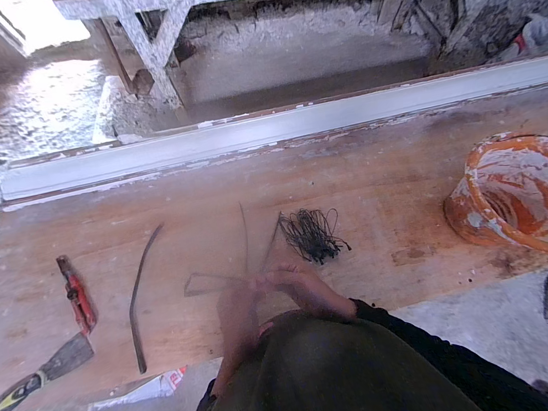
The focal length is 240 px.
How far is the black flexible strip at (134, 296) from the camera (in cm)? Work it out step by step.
Edge pixels: (158, 224), (141, 374)
Real size ~ 33.8 cm
Size in the image = sqrt((158 - 141)**2 + (374 - 224)**2) = 151 px
Depth = focal length * real size / size in the image = 240 * 33.8 / 151 = 53.7 cm
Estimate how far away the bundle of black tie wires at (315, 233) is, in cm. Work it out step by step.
Edge pixels: (301, 208), (323, 264)
Real size ~ 14.5 cm
Size in the image = sqrt((323 - 301)**2 + (264 - 208)**2) = 60 px
Depth = focal length * real size / size in the image = 240 * 14.5 / 60 = 58.0 cm
